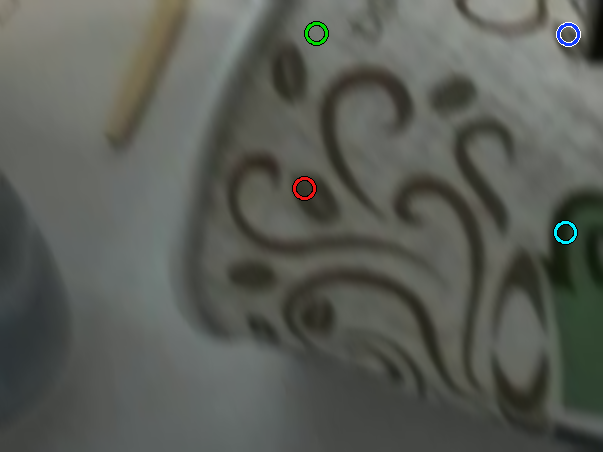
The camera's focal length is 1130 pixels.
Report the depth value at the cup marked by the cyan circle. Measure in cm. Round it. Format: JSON {"estimate_cm": 16}
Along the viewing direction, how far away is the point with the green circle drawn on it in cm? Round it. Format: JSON {"estimate_cm": 17}
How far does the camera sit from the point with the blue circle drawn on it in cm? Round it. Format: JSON {"estimate_cm": 17}
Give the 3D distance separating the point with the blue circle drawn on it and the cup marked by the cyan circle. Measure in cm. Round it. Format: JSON {"estimate_cm": 3}
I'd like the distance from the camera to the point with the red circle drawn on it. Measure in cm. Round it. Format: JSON {"estimate_cm": 17}
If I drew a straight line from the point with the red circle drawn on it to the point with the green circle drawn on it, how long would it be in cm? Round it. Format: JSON {"estimate_cm": 2}
